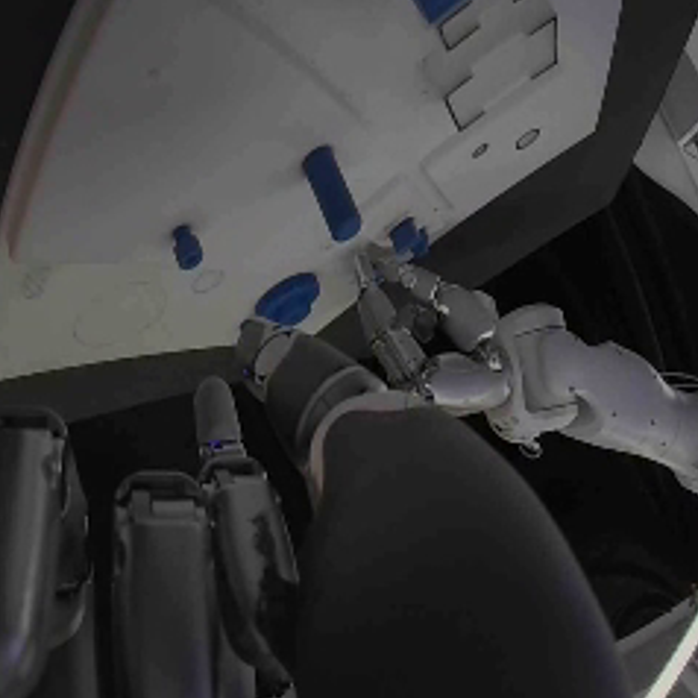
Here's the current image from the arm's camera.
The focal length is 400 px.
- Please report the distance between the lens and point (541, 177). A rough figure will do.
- approximately 42cm
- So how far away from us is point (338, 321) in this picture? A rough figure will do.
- approximately 53cm
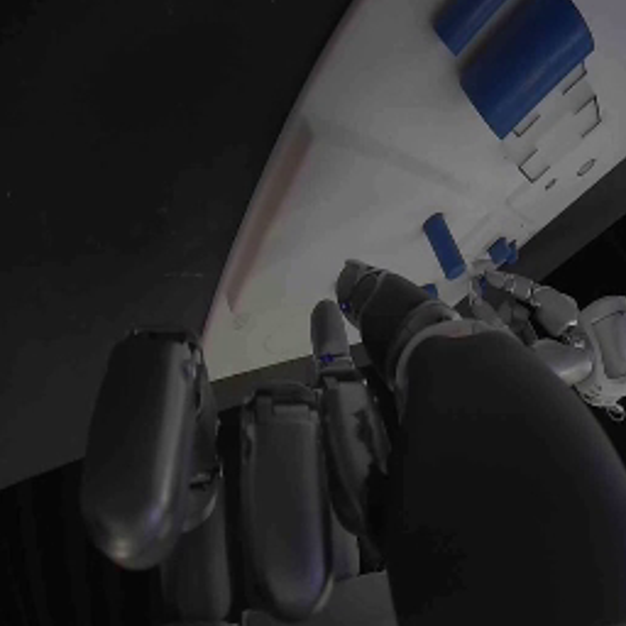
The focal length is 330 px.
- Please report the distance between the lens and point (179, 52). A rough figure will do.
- approximately 10cm
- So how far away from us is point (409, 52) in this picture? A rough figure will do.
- approximately 12cm
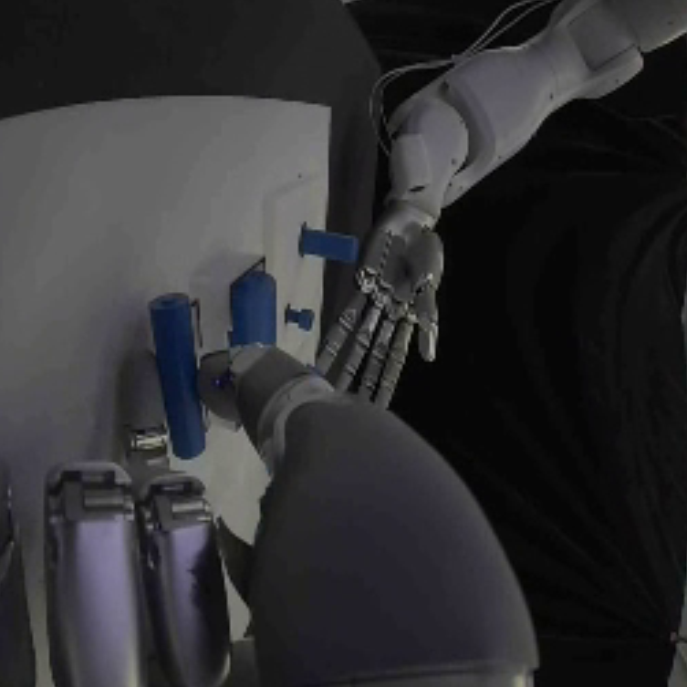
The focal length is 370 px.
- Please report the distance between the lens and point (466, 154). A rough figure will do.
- approximately 45cm
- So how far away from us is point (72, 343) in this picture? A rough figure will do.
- approximately 10cm
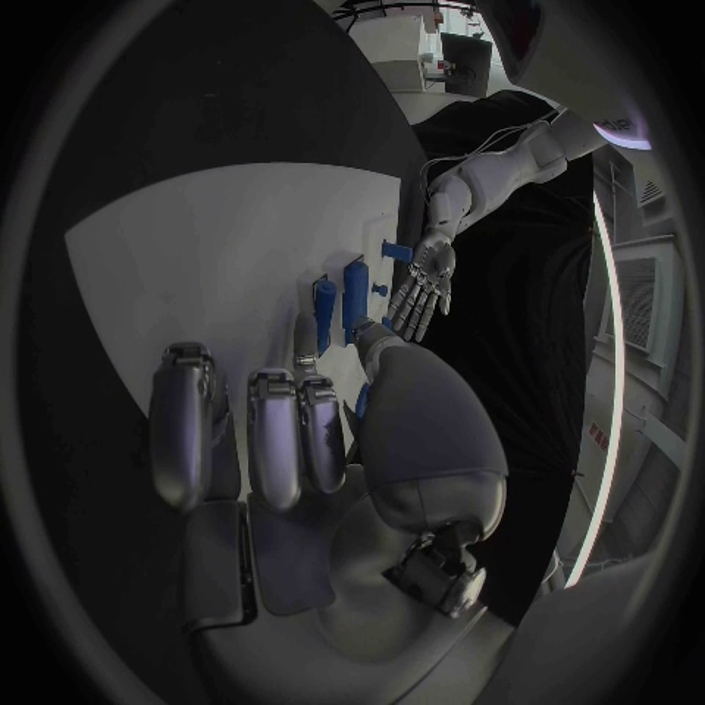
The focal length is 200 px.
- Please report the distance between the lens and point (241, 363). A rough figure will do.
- approximately 12cm
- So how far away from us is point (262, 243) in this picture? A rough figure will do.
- approximately 11cm
